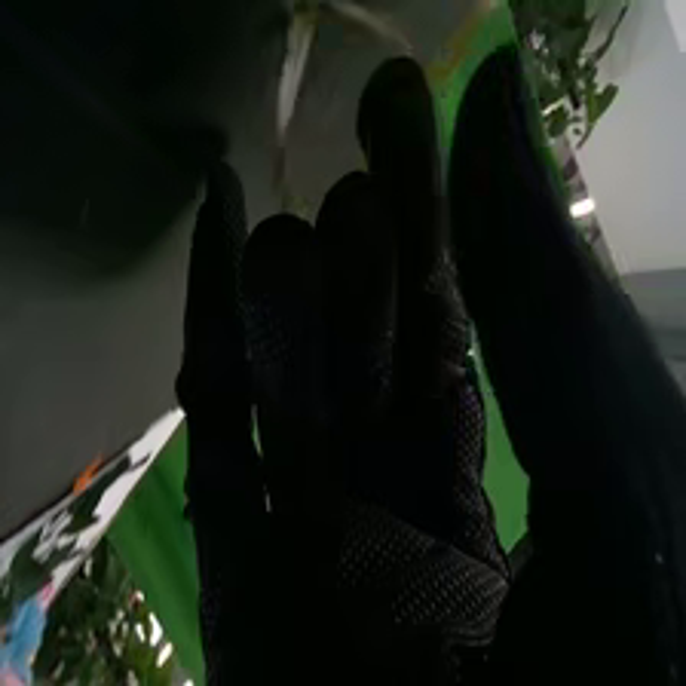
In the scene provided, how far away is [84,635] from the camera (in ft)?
7.906

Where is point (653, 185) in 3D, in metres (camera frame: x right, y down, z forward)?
(2.515, -0.715, 2.806)

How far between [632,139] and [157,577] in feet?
12.037

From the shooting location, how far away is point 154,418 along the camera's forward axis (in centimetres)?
26.9

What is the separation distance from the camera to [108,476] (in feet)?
0.826

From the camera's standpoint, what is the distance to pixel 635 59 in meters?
2.526

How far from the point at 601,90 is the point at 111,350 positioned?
3.535 meters

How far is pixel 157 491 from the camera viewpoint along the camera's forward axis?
140.4 centimetres

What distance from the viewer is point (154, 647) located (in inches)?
102.92

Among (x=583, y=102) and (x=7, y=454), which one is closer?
(x=7, y=454)

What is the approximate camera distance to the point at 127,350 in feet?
0.491

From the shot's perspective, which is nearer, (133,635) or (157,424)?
(157,424)

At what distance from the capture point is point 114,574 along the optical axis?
252.3 centimetres

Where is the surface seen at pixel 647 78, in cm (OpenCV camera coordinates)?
(221.8, -108.8, 252.8)

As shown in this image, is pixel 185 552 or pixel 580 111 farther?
pixel 580 111

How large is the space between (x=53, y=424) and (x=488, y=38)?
4.963 ft

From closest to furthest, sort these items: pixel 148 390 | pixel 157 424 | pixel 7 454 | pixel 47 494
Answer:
pixel 7 454, pixel 47 494, pixel 148 390, pixel 157 424

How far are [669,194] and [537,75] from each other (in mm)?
1206

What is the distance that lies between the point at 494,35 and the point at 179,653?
73.52 inches

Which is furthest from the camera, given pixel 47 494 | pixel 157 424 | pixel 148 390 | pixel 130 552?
pixel 130 552

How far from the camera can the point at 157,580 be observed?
139.7cm

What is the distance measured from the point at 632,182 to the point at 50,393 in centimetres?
385.8

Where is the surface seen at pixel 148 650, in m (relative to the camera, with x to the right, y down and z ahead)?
(-1.491, 1.316, 2.584)
